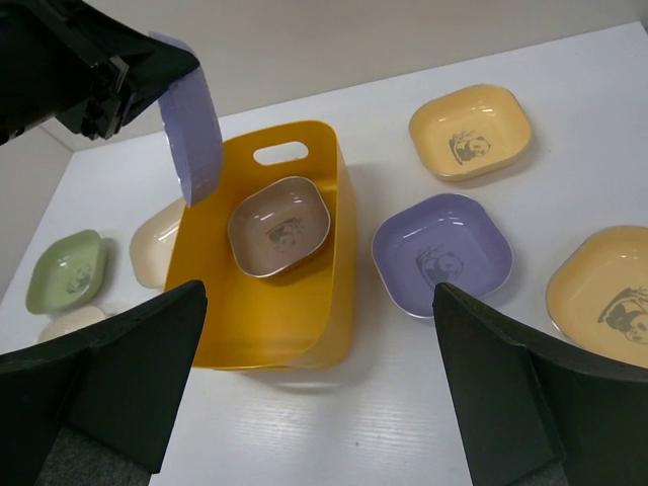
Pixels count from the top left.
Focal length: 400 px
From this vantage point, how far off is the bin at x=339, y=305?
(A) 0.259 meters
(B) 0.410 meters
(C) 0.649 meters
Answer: B
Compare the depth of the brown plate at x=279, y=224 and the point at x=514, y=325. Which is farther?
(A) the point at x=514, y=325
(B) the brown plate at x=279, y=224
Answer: B
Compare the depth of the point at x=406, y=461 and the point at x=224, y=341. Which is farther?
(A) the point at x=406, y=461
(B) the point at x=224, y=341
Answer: B
